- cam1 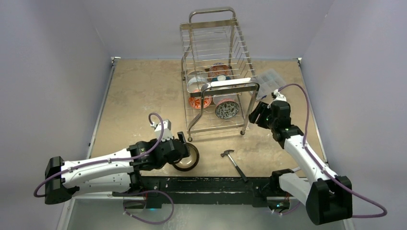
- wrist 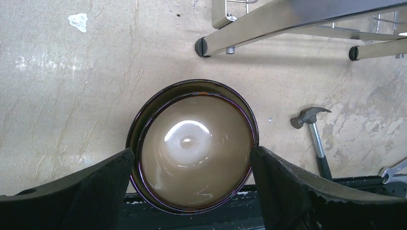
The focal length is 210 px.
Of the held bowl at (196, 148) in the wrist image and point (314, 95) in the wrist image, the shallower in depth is the held bowl at (196, 148) in the wrist image.
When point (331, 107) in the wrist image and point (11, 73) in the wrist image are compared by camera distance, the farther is point (331, 107) in the wrist image.
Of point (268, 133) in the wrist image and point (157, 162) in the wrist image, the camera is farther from point (268, 133) in the wrist image.
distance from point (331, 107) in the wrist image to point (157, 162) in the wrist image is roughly 29.3 centimetres
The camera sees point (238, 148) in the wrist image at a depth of 21.4 centimetres.
